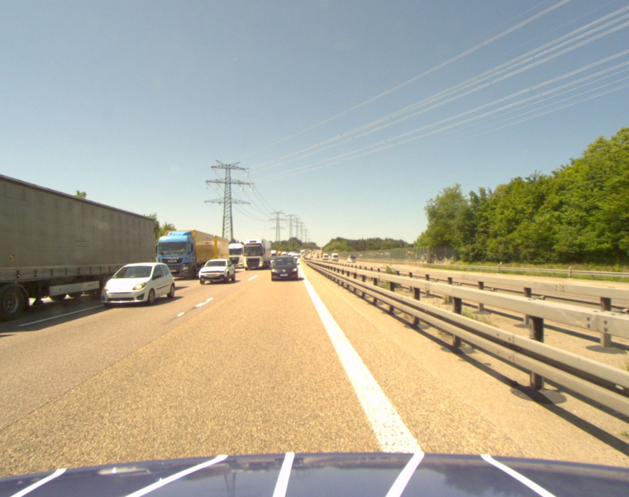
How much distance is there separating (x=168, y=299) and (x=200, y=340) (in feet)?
26.5

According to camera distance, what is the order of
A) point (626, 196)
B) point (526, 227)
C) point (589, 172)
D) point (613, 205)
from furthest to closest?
1. point (526, 227)
2. point (589, 172)
3. point (613, 205)
4. point (626, 196)

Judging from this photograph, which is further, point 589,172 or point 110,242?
point 589,172

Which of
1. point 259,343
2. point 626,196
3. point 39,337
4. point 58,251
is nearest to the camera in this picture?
point 259,343

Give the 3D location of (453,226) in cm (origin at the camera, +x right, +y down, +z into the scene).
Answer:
(2325, -363, 6659)

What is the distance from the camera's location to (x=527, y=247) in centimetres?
4843

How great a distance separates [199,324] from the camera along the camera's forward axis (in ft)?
31.1

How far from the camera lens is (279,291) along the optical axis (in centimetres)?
1808

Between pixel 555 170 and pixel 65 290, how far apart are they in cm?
5479

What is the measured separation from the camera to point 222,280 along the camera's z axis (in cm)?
2279

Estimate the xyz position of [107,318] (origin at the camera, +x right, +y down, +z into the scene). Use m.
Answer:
(-6.19, 2.07, 10.87)

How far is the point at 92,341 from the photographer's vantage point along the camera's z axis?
7.75m

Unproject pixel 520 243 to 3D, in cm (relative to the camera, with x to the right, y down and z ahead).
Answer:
(2524, -48, 4930)

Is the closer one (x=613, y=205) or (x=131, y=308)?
(x=131, y=308)

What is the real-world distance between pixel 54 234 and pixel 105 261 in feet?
11.3

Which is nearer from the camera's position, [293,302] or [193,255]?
[293,302]

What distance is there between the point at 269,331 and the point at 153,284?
6.55 m

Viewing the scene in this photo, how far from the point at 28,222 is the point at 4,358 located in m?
5.91

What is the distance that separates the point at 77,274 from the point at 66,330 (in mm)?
4662

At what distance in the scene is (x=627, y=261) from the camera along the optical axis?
36.7m

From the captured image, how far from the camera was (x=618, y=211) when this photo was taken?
119ft

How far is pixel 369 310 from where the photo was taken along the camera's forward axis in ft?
38.1

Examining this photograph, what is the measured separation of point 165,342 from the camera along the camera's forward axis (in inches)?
299
